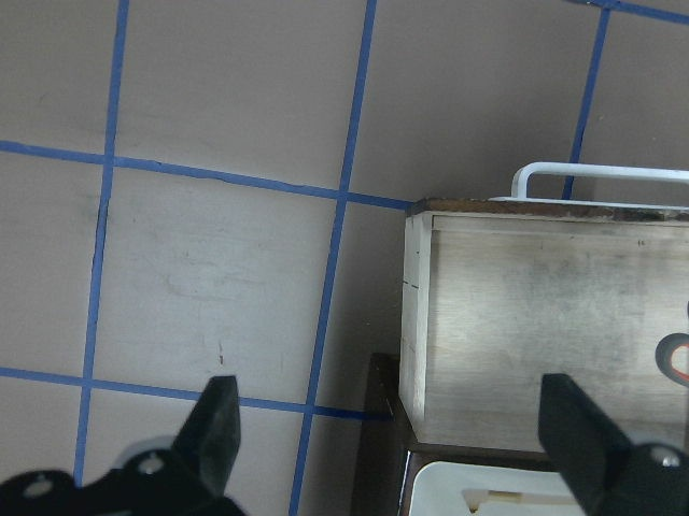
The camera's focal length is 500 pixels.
<question>Which one is deeper in the image, the surface at (474, 285) or the surface at (241, 273)?</question>
<answer>The surface at (241, 273).</answer>
<question>is the surface at (366, 186) behind the surface at (108, 487) depth-wise
Return a boolean.</question>
<answer>True</answer>
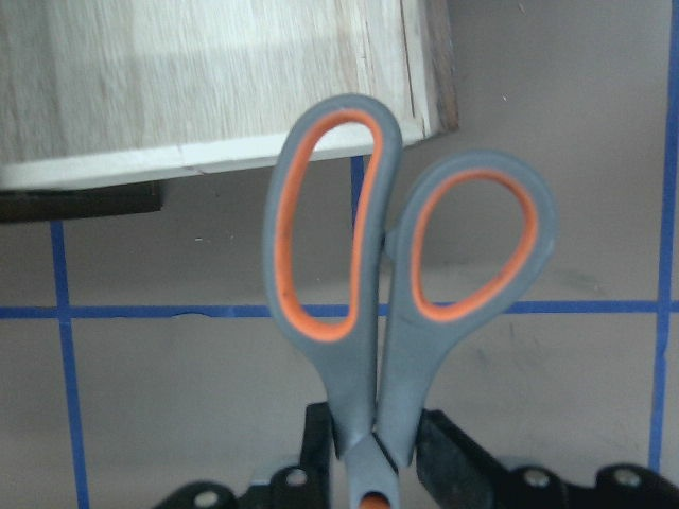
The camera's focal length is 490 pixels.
<question>Which one is deeper in the image, the surface at (298, 161) or the surface at (13, 167)?</question>
<answer>The surface at (13, 167).</answer>
<question>is the surface at (633, 312) behind the surface at (398, 246) depth-wise
Return a boolean.</question>
<answer>True</answer>
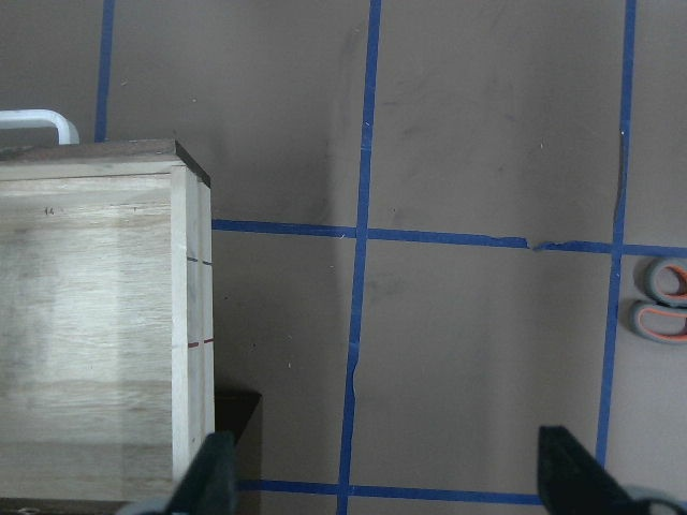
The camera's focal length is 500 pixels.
<question>Which one is deeper in the image, the surface at (215, 85) or the surface at (62, 437)?</question>
<answer>The surface at (215, 85).</answer>
<question>is the surface at (203, 427) behind the surface at (455, 278) depth-wise
Return a boolean.</question>
<answer>False</answer>
